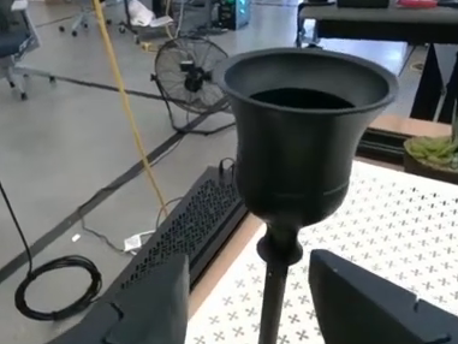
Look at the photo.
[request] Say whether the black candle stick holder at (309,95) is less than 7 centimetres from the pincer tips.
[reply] Yes.
